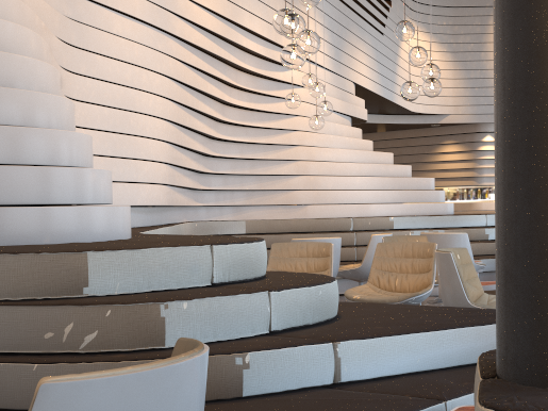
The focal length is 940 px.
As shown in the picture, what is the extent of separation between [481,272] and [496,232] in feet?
30.6

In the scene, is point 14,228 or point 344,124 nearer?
point 14,228

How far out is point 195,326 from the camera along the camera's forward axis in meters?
3.45

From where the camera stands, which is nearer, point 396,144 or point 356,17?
point 356,17

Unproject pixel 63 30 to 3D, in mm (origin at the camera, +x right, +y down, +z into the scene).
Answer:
(-1367, -1140, 6358)

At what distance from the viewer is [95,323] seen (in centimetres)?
332

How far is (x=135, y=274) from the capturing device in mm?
3619

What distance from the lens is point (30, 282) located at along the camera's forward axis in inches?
136

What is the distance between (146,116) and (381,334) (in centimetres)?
433

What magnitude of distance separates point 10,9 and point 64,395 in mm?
3618

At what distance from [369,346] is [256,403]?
0.55 metres

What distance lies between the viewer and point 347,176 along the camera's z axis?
12.4 m

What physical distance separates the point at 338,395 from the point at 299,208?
8.23 meters

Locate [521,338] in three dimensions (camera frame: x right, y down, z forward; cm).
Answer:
(47, 25, 175)

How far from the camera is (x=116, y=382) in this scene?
1761mm

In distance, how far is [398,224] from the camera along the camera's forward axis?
12.1 meters

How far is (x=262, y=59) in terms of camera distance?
10625 mm

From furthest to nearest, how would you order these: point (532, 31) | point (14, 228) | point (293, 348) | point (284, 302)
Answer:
point (14, 228), point (284, 302), point (293, 348), point (532, 31)

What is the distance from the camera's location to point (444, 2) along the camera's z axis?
1885 cm

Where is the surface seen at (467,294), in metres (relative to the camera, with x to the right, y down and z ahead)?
(1.22, 0.56, 5.82)

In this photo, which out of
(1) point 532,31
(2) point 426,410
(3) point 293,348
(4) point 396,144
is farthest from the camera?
(4) point 396,144

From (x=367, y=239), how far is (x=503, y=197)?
391 inches

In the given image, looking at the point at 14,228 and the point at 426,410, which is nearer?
the point at 426,410
